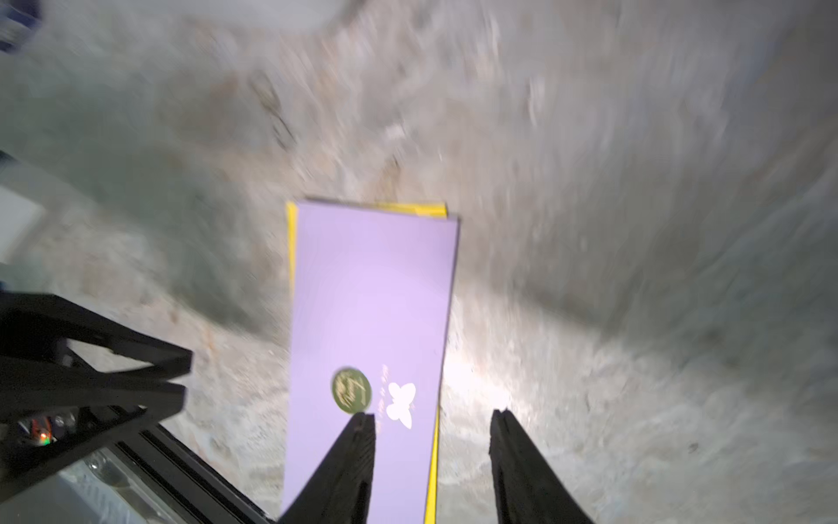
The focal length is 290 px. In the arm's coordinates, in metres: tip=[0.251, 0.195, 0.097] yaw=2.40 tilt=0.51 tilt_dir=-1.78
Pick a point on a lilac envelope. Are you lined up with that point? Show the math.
Lilac envelope: at (373, 277)
Going straight down, the gripper lands at: (468, 343)
Offset right in the picture ≈ -0.063 m
Offset up in the picture ≈ 0.036 m
Picture right, in the arm's axes = (cos(yaw), sin(yaw)) = (cos(2.40), sin(2.40)) = (-0.737, 0.675)
Picture up, in the arm's axes = (-sin(yaw), cos(yaw)) = (-0.675, -0.737)
Move = offset right × picture right + offset up × picture up = -0.063 × (-0.737, 0.675) + 0.036 × (-0.675, -0.737) = (0.022, -0.069) m
Goal = tip + move = (0.251, 0.195) + (0.022, -0.069) = (0.273, 0.126) m
Distance to move = √(0.022² + (-0.069)²) = 0.072 m
Lined up (within 0.02 m)? 0.072 ≥ 0.02, so no
